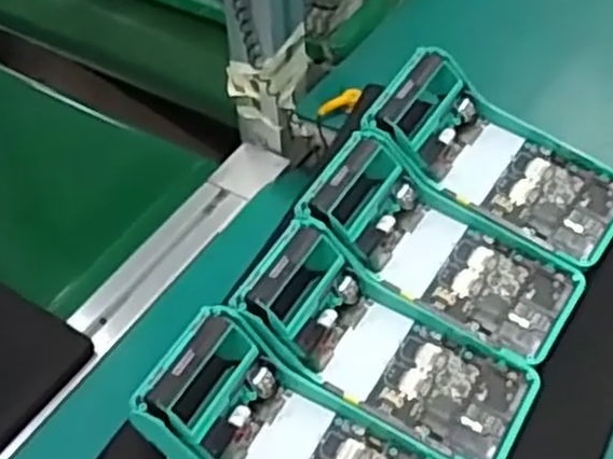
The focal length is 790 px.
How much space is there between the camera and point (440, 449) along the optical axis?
1.416ft

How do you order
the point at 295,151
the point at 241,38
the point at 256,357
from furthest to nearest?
1. the point at 295,151
2. the point at 241,38
3. the point at 256,357

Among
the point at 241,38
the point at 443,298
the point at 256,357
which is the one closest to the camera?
the point at 256,357

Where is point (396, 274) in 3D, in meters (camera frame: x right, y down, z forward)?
(0.058, 0.029, 0.505)

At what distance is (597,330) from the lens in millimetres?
481

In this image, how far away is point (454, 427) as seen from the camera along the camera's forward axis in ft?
1.45

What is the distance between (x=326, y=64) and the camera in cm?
64.2

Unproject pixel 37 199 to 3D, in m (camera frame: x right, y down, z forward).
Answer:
(-0.365, -0.040, 1.068)

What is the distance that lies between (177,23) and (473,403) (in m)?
0.47

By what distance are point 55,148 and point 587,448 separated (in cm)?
84.0

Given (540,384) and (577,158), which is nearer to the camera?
(540,384)

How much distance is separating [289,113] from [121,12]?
0.26 m

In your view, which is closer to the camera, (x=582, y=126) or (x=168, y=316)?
(x=168, y=316)

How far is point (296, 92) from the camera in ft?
1.99

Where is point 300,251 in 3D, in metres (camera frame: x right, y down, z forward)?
(-0.003, 0.013, 0.461)

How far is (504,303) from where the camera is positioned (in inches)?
19.13

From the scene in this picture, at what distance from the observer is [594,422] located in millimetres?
458

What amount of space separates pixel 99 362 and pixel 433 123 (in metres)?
0.27

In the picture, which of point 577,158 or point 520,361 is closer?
point 520,361

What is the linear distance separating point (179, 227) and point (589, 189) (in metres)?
0.29

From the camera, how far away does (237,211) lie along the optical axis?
58.6 cm

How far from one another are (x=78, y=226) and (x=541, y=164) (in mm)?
775

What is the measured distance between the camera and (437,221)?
52.3 cm
